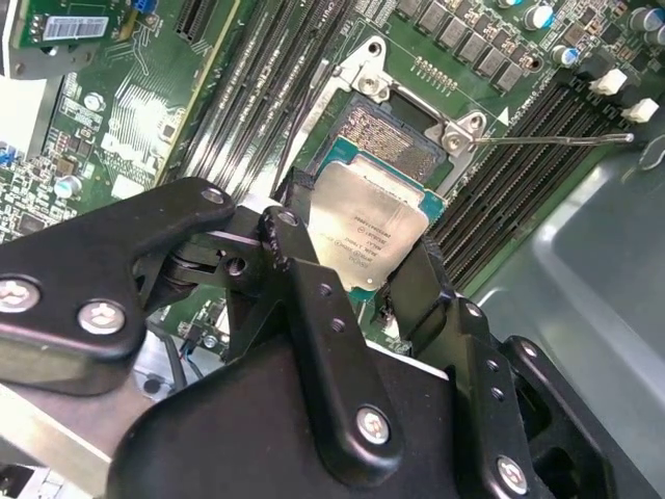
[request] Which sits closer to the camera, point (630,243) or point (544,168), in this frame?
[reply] point (630,243)
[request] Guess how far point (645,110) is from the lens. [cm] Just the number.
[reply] 16.8
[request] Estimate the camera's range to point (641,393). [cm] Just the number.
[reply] 13.6
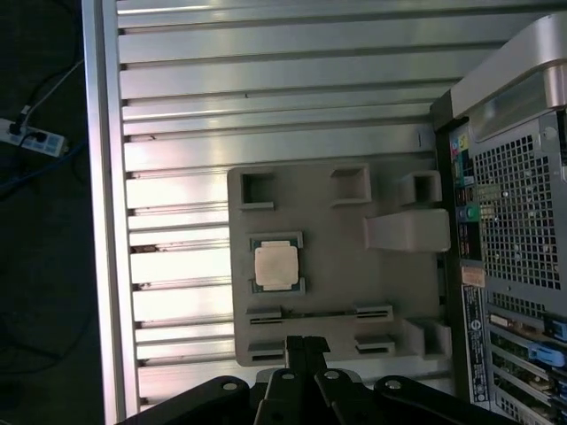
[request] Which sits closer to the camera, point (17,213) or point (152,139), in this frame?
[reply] point (152,139)
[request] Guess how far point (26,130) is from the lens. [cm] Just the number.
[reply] 115.8
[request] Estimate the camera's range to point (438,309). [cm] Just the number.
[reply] 37.0
